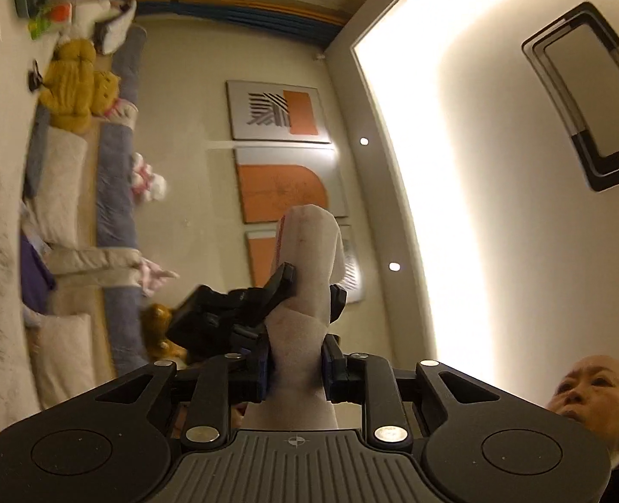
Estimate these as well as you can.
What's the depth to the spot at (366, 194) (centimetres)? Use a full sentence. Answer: From where the picture was taken, the spot at (366, 194) is about 221.0 centimetres away.
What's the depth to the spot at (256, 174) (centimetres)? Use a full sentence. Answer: From where the picture was taken, the spot at (256, 174) is about 187.0 centimetres away.
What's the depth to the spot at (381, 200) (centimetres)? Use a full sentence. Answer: From where the picture was taken, the spot at (381, 200) is about 209.5 centimetres away.
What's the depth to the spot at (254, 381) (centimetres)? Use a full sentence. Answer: From where the picture was taken, the spot at (254, 381) is about 9.2 centimetres away.
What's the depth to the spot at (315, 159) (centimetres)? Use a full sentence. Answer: From where the picture was taken, the spot at (315, 159) is about 209.1 centimetres away.
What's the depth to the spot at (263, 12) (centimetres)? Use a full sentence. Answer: From where the picture was taken, the spot at (263, 12) is about 190.7 centimetres away.
